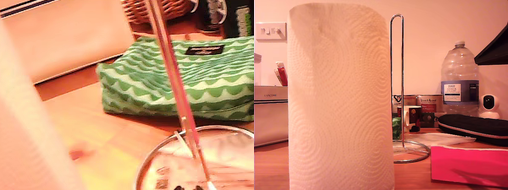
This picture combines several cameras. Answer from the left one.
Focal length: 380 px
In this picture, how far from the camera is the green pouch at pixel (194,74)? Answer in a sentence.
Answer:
It's roughly 44.5 cm from the lens.
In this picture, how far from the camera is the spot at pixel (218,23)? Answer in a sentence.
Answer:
It's roughly 54.2 cm from the lens.
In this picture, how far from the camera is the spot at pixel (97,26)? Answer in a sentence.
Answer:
It's roughly 57.4 cm from the lens.
